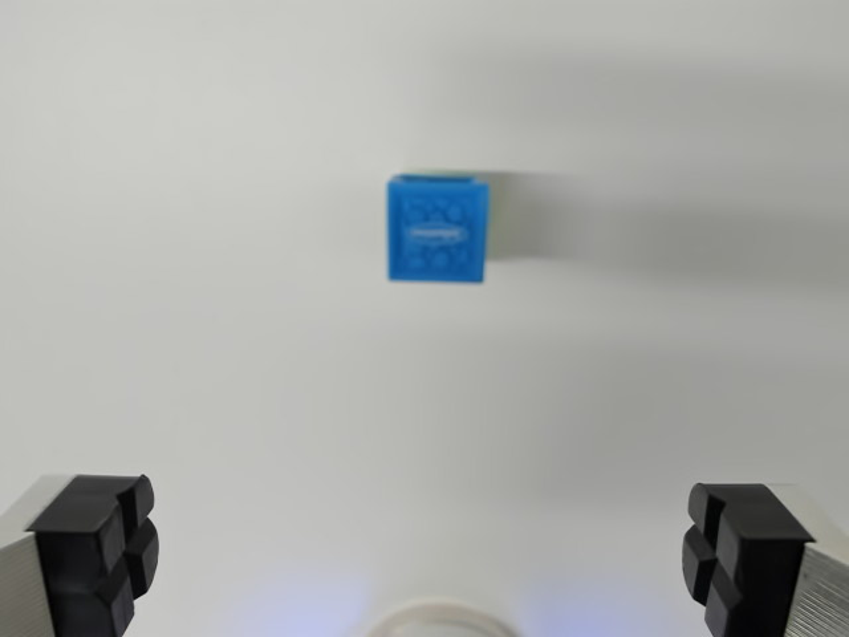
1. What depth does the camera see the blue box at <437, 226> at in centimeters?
~35.8cm
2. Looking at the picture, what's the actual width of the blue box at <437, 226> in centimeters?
~5.2cm
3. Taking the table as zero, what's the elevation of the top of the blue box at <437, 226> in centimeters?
~10.6cm
